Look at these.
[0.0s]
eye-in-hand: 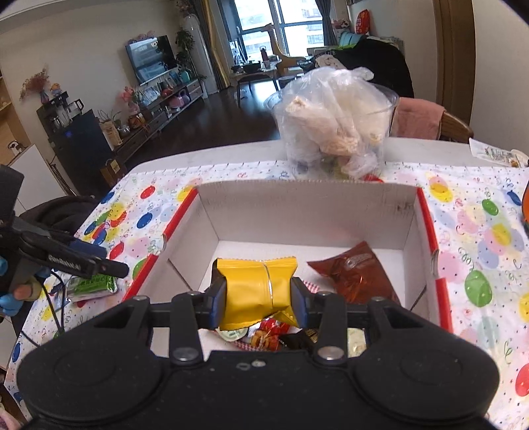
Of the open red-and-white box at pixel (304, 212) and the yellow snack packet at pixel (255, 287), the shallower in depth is the yellow snack packet.
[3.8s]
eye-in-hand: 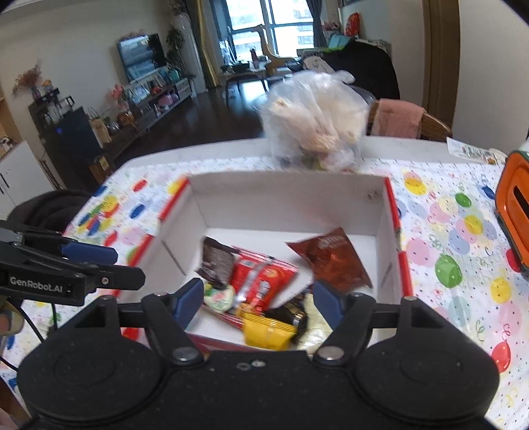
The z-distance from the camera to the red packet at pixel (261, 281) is 29.0 centimeters.
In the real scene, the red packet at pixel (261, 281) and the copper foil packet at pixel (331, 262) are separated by 8.5 centimeters, point to point.
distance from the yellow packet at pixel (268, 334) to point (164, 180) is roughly 47.3 centimeters
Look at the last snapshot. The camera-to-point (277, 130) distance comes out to 43.9 centimeters.
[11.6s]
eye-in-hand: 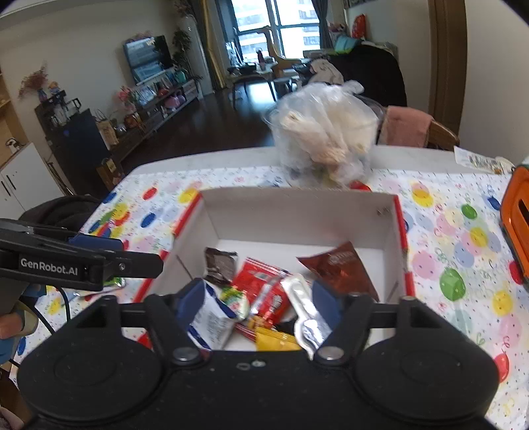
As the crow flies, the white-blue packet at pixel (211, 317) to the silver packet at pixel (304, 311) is 11.1 centimeters.
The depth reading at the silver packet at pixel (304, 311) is 25.2 centimeters.
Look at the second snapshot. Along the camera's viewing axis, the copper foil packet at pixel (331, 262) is 26.8 centimeters out.
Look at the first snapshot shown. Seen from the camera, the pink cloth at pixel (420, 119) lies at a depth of 57.1 centimeters.
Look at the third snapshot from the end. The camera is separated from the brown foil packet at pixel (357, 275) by 23.4 centimeters.
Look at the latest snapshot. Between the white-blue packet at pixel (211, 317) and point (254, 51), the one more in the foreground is the white-blue packet at pixel (211, 317).
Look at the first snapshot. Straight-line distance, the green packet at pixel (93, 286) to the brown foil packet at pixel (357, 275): 40.5 centimeters.
